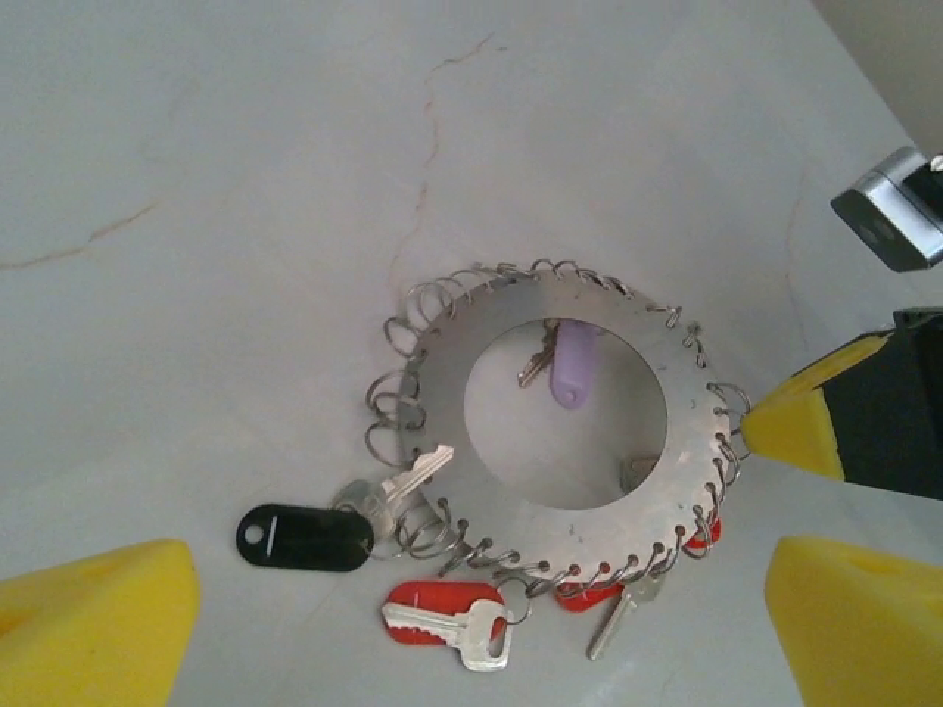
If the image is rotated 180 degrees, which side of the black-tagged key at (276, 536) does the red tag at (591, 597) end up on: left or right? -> left
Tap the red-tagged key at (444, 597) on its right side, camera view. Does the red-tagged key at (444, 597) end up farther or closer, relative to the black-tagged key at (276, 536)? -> closer
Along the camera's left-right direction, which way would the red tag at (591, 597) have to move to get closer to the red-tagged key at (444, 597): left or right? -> left
